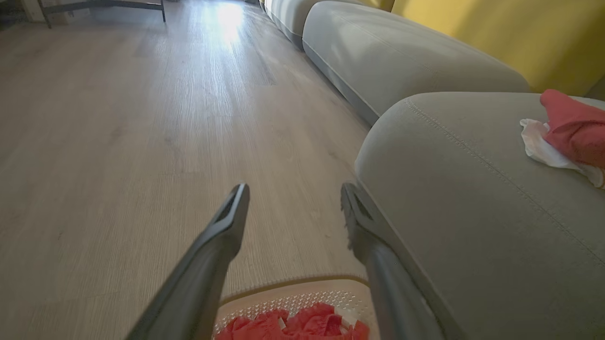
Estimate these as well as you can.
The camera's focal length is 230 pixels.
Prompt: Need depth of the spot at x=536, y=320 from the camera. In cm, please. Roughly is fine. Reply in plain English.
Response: The spot at x=536, y=320 lies at roughly 27 cm from the camera.

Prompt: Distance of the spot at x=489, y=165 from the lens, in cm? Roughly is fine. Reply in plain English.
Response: The camera is separated from the spot at x=489, y=165 by 34 cm.

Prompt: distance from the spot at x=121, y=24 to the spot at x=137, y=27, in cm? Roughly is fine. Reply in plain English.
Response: Going straight from the spot at x=121, y=24 to the spot at x=137, y=27 covers 14 cm.

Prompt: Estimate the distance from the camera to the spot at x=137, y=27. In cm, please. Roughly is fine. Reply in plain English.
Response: From where the picture was taken, the spot at x=137, y=27 is about 155 cm away.

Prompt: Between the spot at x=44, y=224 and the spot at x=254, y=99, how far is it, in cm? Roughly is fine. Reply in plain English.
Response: The distance from the spot at x=254, y=99 to the spot at x=44, y=224 is 79 cm.

